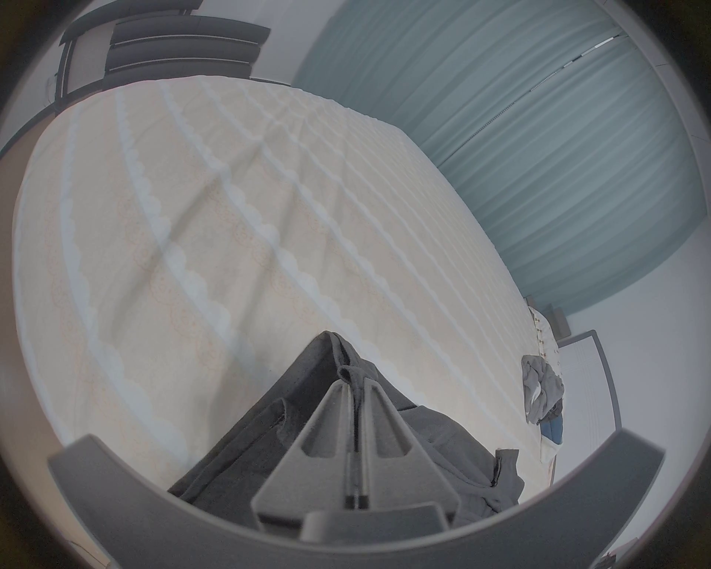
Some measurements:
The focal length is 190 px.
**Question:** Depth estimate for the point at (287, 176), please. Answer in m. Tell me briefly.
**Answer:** It's about 0.205 metres away.

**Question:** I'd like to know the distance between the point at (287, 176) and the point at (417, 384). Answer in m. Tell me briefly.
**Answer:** Around 0.284 metres, point to point.

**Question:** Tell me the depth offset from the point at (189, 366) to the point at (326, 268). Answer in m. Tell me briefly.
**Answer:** Around 0.098 metres deeper.

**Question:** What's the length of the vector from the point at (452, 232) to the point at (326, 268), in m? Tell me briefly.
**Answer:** They're about 0.457 metres apart.

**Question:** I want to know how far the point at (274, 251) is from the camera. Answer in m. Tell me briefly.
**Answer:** Somewhere near 0.159 metres.

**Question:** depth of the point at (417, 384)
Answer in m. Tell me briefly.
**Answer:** 0.194 metres.

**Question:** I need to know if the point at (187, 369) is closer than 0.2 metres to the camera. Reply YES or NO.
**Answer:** YES

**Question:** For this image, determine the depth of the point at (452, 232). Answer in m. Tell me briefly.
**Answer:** 0.501 metres from the camera.

